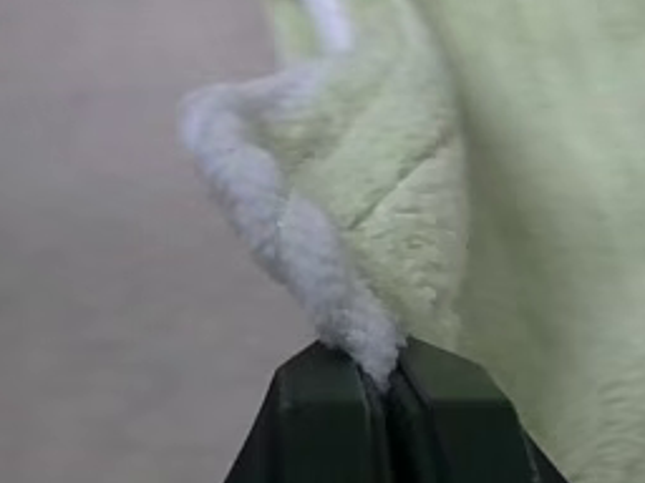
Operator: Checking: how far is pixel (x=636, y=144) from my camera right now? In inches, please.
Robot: 7 in
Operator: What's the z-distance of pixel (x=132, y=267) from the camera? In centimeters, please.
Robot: 23 cm
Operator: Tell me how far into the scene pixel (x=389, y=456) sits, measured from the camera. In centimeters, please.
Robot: 7 cm
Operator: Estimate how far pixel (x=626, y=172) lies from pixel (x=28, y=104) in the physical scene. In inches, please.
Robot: 7 in
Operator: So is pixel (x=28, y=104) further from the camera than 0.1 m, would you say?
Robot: yes
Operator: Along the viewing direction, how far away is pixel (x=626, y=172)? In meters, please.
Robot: 0.18 m
